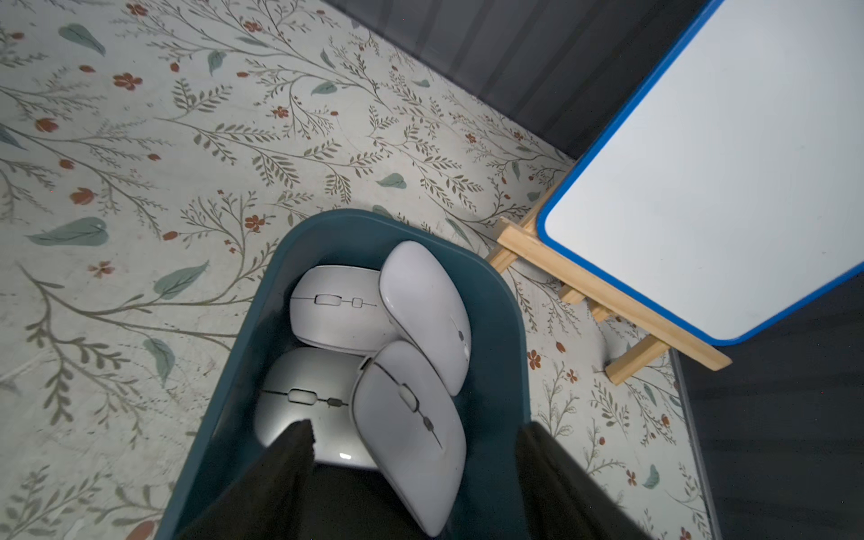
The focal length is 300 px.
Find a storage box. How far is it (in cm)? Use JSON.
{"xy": [343, 237], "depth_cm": 20.2}
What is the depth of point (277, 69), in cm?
30.2
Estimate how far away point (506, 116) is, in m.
0.45
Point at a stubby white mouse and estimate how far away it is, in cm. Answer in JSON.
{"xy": [421, 297], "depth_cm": 18.8}
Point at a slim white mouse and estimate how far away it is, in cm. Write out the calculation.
Location: (403, 409)
Edge pixels: (372, 359), (453, 501)
Apparent span = sqrt((453 - 372)**2 + (501 - 359)**2) = 163 px
Actual span ~ 9.4 cm
Distance = focal length * actual span / apparent span = 300 * 9.4 / 163 = 17.3 cm
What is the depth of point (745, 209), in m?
0.19
